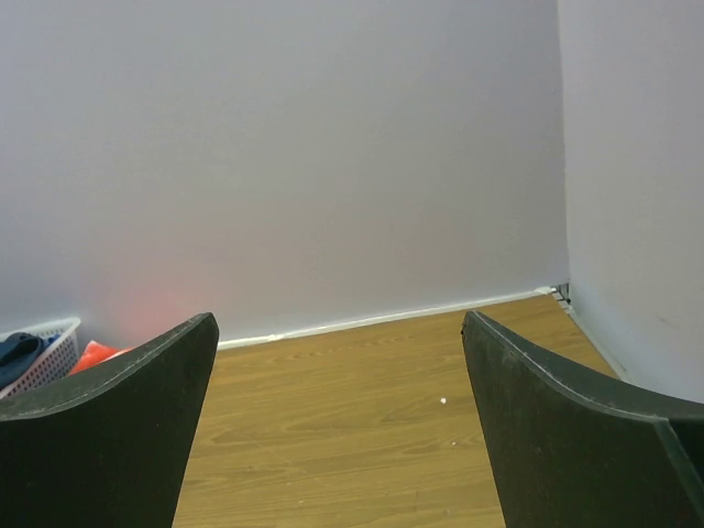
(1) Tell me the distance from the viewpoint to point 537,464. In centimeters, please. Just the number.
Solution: 8.9
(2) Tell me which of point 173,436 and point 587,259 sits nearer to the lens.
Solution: point 173,436
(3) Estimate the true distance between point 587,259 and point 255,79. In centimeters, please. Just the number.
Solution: 59.2
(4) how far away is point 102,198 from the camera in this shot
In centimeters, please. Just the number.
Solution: 74.9
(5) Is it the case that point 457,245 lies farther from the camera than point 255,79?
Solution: yep
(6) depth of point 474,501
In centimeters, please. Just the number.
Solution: 43.8
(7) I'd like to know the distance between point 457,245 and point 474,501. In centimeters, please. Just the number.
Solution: 43.1
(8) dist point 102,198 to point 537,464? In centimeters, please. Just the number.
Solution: 83.1
